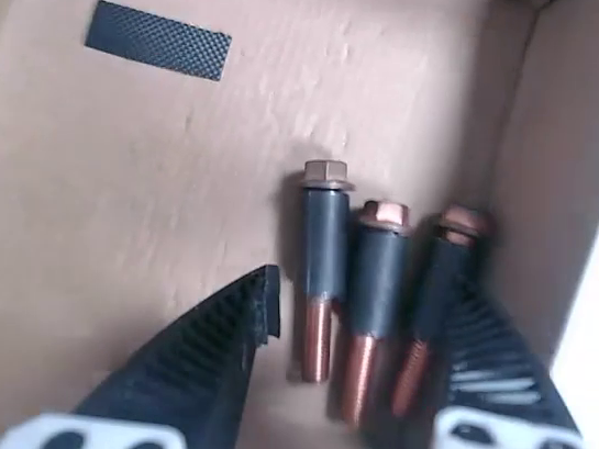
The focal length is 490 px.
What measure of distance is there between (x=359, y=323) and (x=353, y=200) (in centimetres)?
4.4

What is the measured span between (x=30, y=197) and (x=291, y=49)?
104 millimetres

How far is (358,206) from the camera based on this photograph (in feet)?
0.576

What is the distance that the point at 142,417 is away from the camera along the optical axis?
0.082 m

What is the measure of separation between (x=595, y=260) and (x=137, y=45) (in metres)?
0.157

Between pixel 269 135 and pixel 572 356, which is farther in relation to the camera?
pixel 269 135

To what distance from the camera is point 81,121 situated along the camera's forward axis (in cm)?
17.5

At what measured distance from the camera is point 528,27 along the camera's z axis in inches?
7.03

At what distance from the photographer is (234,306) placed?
11.7 centimetres

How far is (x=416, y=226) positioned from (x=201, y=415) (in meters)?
0.113

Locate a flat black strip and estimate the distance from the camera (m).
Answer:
(157,40), 0.175 m

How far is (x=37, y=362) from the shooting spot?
0.173 metres

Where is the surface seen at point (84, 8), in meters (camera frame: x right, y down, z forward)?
(-0.076, -0.076, 0.175)

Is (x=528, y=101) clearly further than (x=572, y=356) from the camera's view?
Yes

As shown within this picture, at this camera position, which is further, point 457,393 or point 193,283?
point 193,283

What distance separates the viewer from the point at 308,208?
161 mm

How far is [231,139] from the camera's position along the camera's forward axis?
0.176 m

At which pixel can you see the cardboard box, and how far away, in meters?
[117, 213], 0.174 meters

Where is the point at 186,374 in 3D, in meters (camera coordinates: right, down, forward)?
(-0.021, 0.028, 0.094)
